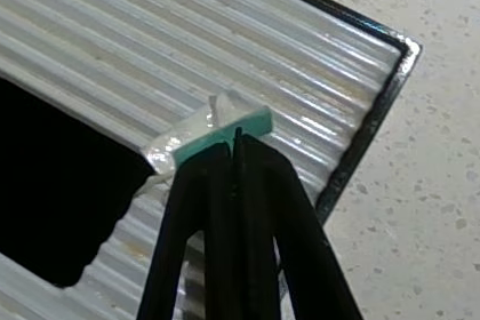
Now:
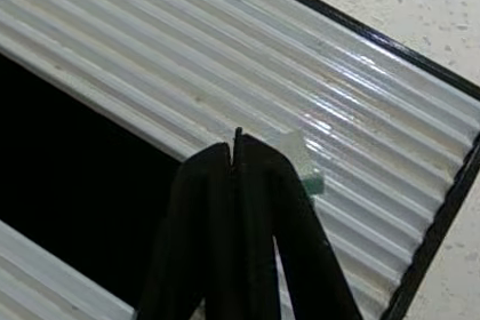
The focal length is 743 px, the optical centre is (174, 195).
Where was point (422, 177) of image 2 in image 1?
[325, 124]
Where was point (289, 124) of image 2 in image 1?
[193, 79]
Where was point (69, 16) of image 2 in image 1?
out of view
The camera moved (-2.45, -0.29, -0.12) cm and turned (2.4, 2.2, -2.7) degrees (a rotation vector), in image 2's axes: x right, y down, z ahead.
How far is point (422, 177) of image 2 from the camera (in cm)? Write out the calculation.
In image 1: (325, 124)
Lens distortion: small
Corrected for the turn = (325, 124) rotated by (-2.4, -2.2, 2.7) degrees = (298, 162)
Parallax in x = 298 - 422 = -124 px
Pixels from centre = 298 - 174 = 124 px
Depth = (focal length * move right - pixels from centre * move ahead) / parallax = (743 * (-2.45) - 124 * (-0.12)) / (-124) = (-1820.35 - (-14.88)) / (-124) = -1805.47 / (-124) = 14.6 cm
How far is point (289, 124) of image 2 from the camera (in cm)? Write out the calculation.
In image 1: (193, 79)
Lens distortion: small
Corrected for the turn = (193, 79) rotated by (-2.4, -2.2, 2.7) degrees = (169, 111)
Parallax in x = 169 - 289 = -120 px
Pixels from centre = 169 - 174 = -5 px
Depth = (focal length * move right - pixels from centre * move ahead) / parallax = (743 * (-2.45) - (-5) * (-0.12)) / (-120) = (-1820.35 - 0.6) / (-120) = -1820.95 / (-120) = 15.2 cm
